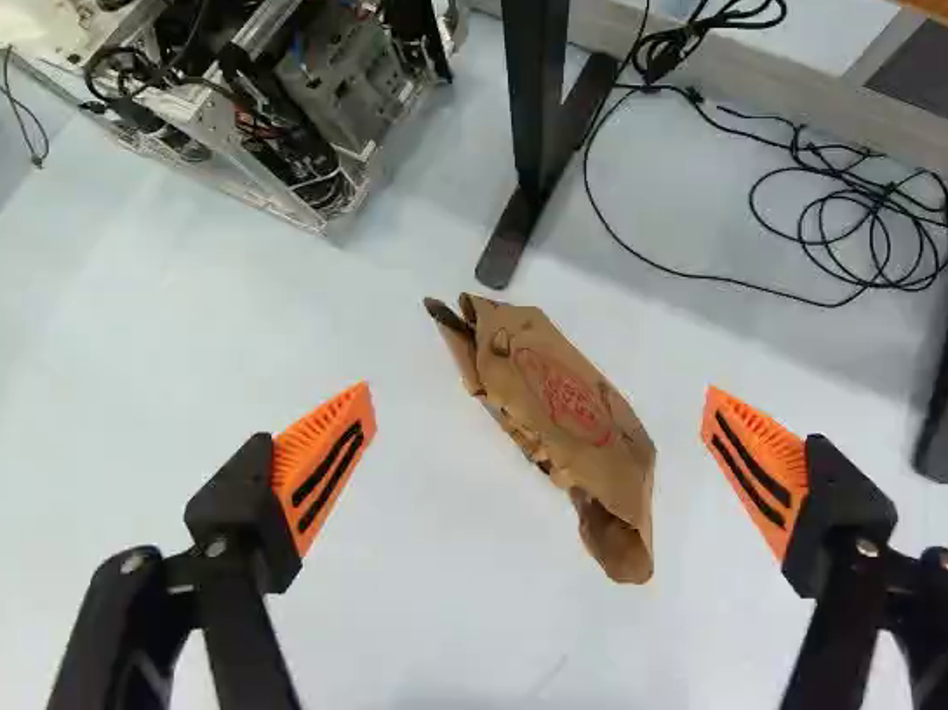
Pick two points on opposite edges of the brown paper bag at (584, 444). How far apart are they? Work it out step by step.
True size ≈ 34.4 cm
Edge pixels: (472, 294), (653, 537)
Apparent size = √((653 - 472)² + (537 - 294)²) = 303 px
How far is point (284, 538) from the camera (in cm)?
11.8
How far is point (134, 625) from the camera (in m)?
0.088
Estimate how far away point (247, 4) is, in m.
0.478
